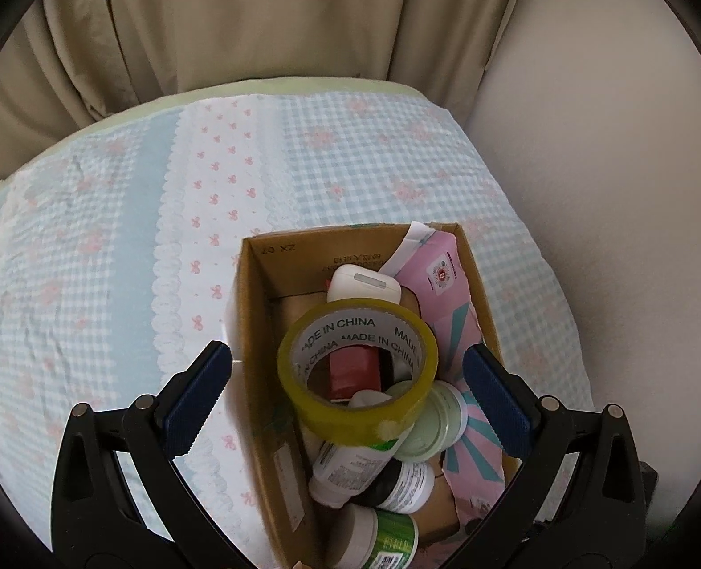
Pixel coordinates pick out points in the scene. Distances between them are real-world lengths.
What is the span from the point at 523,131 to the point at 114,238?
79.2 cm

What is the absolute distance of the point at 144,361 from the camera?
22.3cm

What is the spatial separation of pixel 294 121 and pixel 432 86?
0.480m

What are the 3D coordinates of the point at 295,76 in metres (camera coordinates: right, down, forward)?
(-0.123, -0.461, 0.474)

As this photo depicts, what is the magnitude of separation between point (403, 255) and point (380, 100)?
0.387 metres

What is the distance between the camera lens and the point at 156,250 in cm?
27.0

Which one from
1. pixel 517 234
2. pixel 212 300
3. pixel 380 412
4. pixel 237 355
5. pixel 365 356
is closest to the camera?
pixel 380 412

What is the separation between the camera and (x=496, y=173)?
58.0 centimetres

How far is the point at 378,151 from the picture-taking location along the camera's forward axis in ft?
1.272

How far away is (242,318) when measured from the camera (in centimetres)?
16.4

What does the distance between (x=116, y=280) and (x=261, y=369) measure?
0.793 feet

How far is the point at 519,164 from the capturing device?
0.504 m

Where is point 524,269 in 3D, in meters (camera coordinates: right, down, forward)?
(0.261, -0.020, 0.352)

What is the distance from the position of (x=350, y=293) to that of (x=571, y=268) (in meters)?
0.499

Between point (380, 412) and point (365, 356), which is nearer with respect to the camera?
point (380, 412)

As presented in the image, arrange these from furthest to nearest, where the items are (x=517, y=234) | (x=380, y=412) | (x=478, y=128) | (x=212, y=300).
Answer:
(x=478, y=128) > (x=517, y=234) > (x=212, y=300) > (x=380, y=412)

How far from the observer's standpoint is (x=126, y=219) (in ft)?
0.898

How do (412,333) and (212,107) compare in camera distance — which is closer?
(412,333)

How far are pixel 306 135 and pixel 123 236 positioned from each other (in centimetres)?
30.6

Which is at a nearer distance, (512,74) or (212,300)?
(212,300)

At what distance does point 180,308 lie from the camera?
0.253 metres

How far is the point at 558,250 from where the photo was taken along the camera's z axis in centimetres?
45.4

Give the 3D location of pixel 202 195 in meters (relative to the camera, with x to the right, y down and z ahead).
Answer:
(-0.193, -0.114, 0.307)
